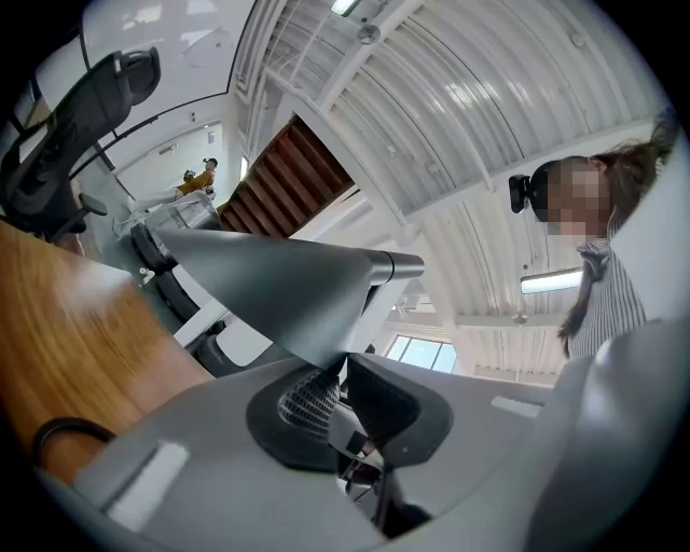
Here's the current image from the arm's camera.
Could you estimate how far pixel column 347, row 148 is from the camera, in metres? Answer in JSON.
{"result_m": 1.55}
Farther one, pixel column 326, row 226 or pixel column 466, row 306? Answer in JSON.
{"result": "pixel column 466, row 306"}
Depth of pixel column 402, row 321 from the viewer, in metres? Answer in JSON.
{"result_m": 8.06}
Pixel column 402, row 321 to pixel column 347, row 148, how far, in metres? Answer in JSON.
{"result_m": 8.17}
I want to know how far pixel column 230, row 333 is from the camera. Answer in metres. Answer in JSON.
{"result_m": 1.18}
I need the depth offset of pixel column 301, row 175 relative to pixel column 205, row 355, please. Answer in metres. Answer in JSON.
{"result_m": 1.12}
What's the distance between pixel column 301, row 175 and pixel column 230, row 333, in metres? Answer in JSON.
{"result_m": 2.20}
